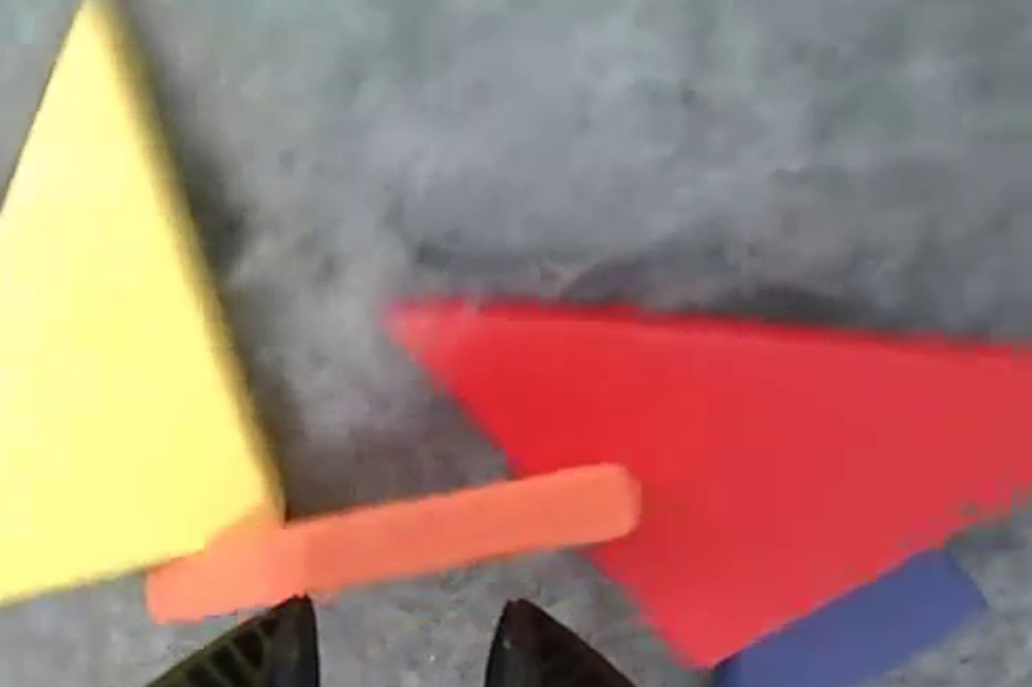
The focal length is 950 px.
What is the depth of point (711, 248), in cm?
12.3
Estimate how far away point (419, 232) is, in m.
0.123
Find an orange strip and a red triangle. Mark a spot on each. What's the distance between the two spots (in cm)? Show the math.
Orange strip: at (394, 540), depth ~ 13.4 cm
Red triangle: at (730, 450), depth ~ 12.8 cm
Difference across the image ~ 4.7 cm
Depth difference = 13.4 - 12.8 = 0.6 cm
Distance = sqrt(difference across the image**2 + depth difference**2) = sqrt(4.7**2 + 0.6**2) = 4.7 cm
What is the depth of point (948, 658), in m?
0.153
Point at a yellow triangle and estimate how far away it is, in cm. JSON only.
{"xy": [68, 398], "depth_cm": 12.8}
